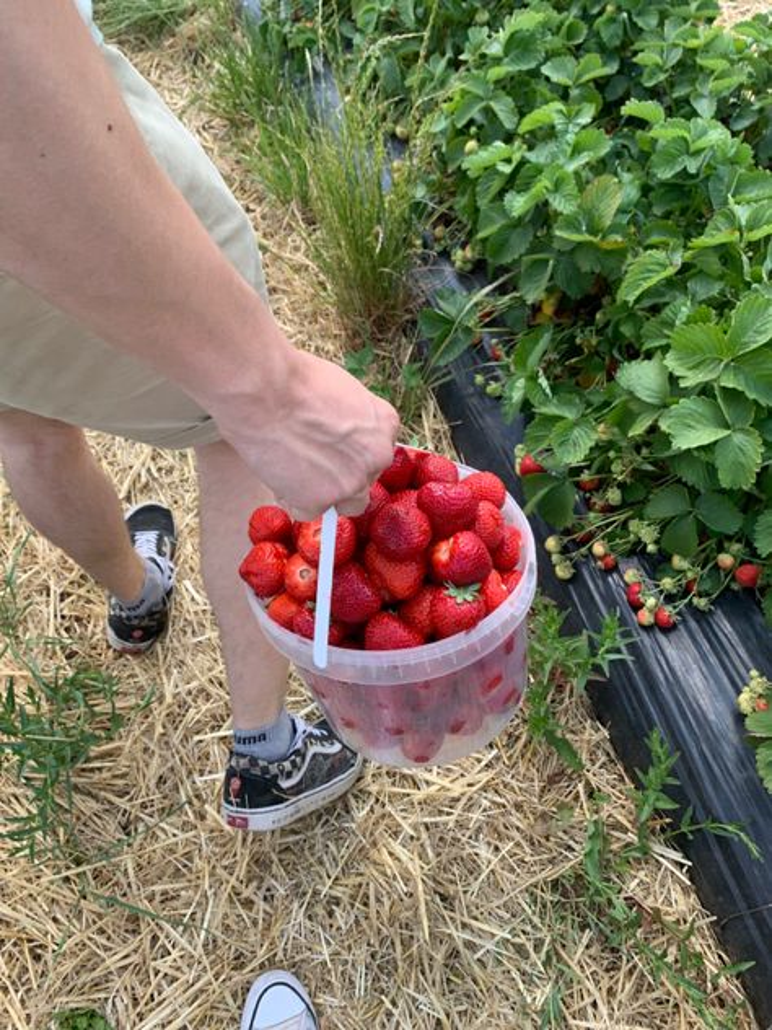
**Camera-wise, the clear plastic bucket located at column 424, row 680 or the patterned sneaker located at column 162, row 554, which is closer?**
the clear plastic bucket

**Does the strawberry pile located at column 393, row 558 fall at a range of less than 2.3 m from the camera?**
yes

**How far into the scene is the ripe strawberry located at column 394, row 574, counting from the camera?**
0.98 m

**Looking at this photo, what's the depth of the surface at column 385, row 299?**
1.62 m

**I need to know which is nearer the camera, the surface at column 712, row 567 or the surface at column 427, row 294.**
the surface at column 712, row 567

